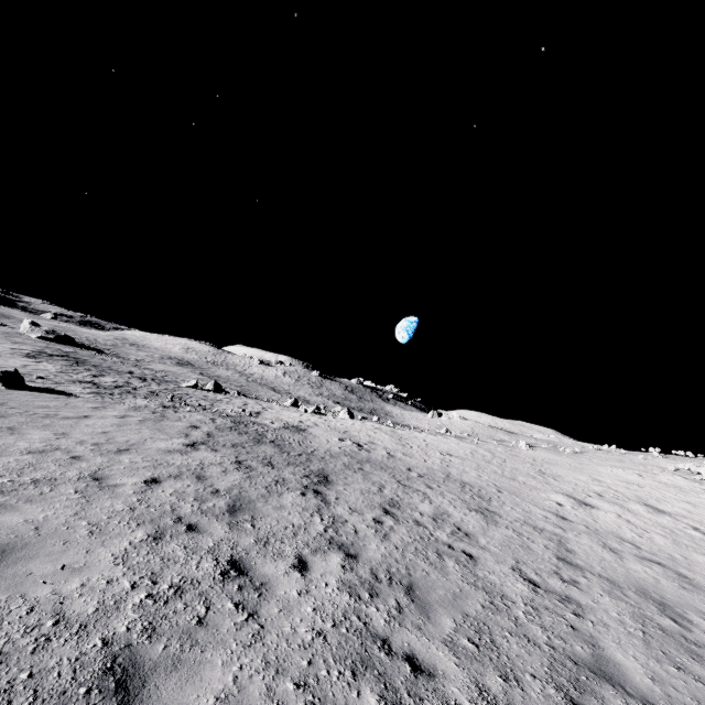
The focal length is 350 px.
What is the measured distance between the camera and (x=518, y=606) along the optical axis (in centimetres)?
614

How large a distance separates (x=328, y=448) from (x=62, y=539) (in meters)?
12.0

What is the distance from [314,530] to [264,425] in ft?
42.3

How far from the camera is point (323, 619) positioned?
466cm

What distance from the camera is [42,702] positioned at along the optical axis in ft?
9.35

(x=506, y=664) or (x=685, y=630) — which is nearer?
(x=506, y=664)

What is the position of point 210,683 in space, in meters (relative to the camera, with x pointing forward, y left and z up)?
(3.38, 1.36, -3.17)

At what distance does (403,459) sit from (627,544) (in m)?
8.84

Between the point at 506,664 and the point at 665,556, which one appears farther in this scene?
the point at 665,556

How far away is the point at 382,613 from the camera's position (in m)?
5.07

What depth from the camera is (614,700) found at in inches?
174

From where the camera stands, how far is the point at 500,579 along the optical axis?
6.98 metres

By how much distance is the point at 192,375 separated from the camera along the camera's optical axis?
203 feet

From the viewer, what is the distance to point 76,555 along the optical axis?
15.4 feet

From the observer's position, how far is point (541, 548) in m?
9.09

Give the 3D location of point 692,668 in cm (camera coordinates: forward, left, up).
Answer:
(539, -519, -482)

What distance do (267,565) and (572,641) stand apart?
4871 millimetres

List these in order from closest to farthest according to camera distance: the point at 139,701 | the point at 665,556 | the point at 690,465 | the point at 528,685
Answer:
the point at 139,701 → the point at 528,685 → the point at 665,556 → the point at 690,465

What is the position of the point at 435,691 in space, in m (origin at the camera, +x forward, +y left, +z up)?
(3.93, -0.93, -3.77)

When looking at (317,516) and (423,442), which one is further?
(423,442)

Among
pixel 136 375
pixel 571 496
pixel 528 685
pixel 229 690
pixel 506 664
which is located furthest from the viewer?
pixel 136 375

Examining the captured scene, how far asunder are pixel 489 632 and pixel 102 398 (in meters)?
19.0

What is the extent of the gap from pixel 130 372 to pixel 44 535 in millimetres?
39933
